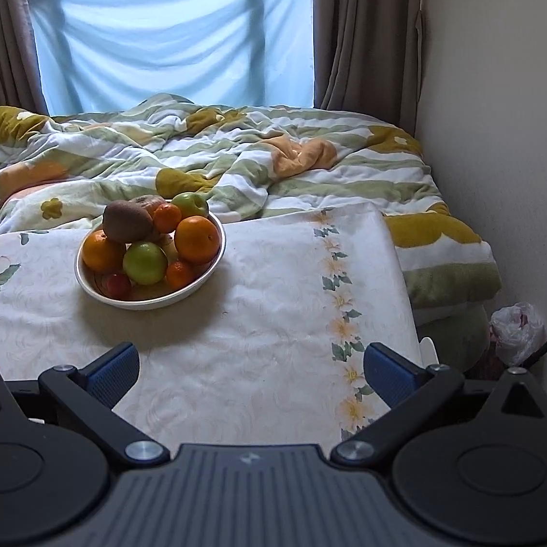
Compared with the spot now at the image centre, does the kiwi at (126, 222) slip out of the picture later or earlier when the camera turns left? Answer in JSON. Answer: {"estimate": "later"}
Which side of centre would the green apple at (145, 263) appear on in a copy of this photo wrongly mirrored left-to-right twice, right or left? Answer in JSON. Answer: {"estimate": "left"}
